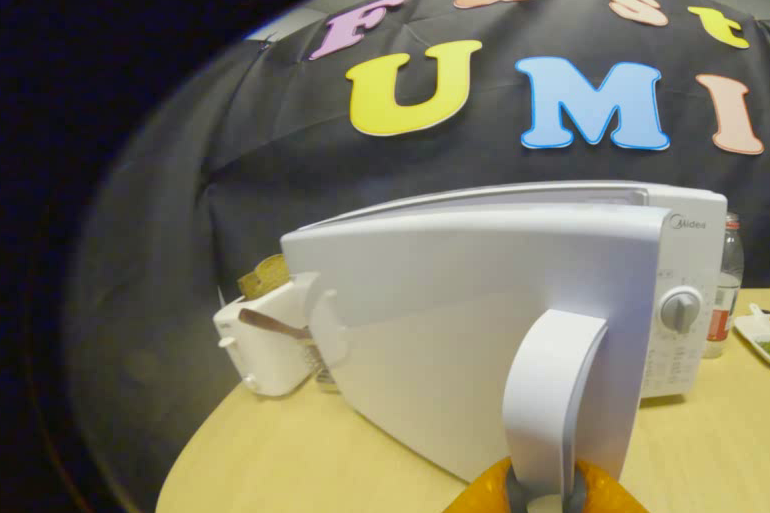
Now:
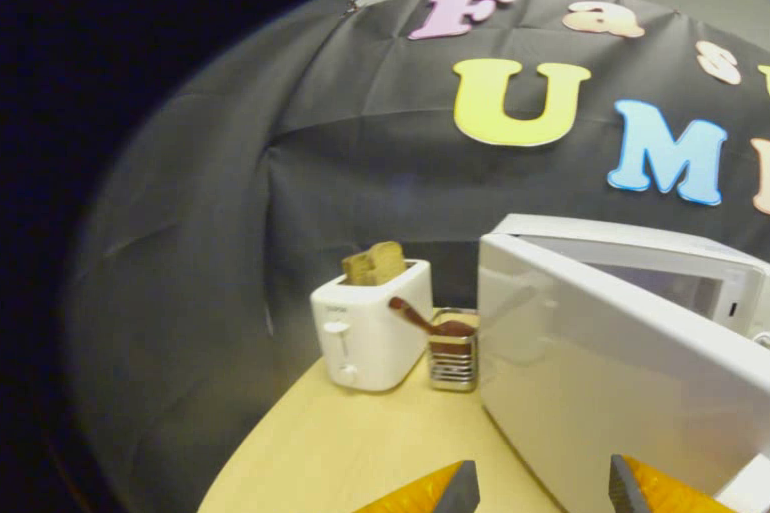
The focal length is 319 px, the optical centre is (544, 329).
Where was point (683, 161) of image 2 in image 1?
[611, 107]
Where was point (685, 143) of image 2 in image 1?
[609, 88]
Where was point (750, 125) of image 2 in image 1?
[690, 63]
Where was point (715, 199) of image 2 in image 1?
[662, 142]
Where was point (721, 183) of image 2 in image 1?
[665, 124]
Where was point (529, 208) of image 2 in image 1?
[440, 190]
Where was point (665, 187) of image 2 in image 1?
[594, 138]
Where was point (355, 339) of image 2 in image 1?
[245, 350]
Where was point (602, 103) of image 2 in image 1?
[503, 68]
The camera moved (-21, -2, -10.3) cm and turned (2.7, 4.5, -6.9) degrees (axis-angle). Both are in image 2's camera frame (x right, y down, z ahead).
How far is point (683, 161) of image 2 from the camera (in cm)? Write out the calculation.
In image 1: (611, 107)
Lens distortion: too large to triangulate
Depth ~ 72.3 cm
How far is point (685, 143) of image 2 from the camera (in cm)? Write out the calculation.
In image 1: (609, 88)
Lens distortion: too large to triangulate
Depth ~ 69.4 cm
